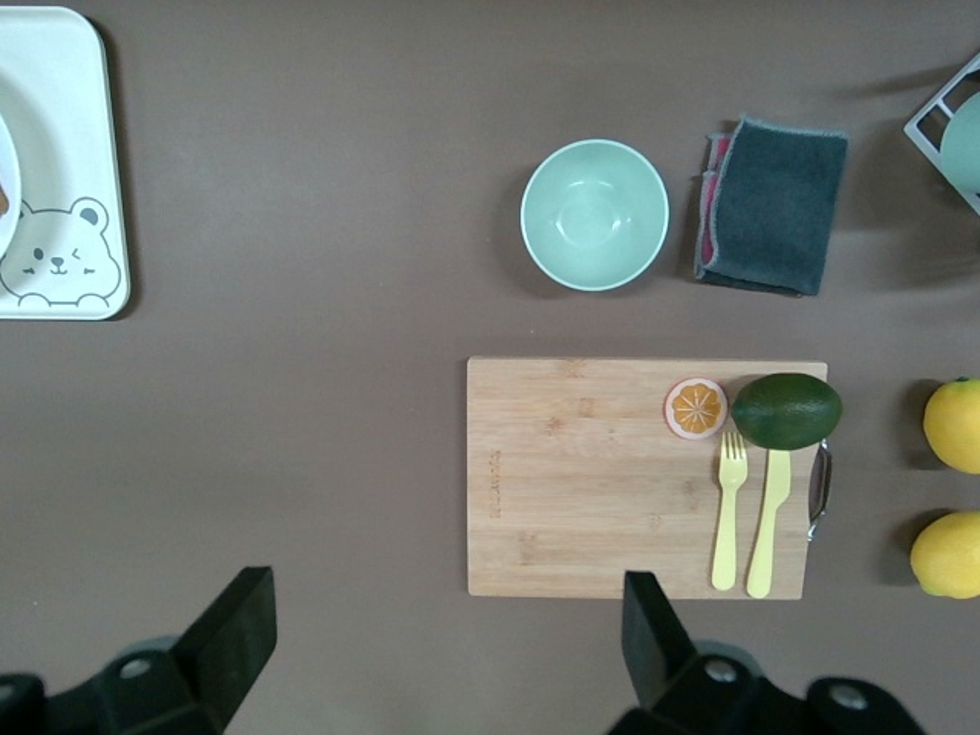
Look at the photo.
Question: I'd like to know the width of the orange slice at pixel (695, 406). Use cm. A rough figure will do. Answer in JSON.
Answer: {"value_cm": 6}

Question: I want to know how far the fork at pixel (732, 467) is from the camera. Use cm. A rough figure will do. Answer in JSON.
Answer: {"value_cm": 55}

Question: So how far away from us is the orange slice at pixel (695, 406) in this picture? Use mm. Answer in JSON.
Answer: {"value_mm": 542}

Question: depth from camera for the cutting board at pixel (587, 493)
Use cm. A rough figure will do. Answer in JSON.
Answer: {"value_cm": 57}

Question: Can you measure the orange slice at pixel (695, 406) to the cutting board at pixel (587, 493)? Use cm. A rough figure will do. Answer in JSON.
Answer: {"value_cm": 13}

